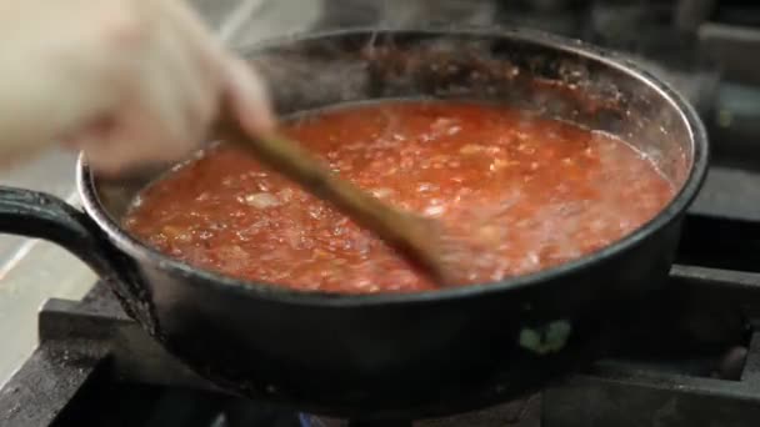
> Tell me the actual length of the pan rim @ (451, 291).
26.3 centimetres
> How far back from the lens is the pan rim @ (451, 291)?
62.3 centimetres
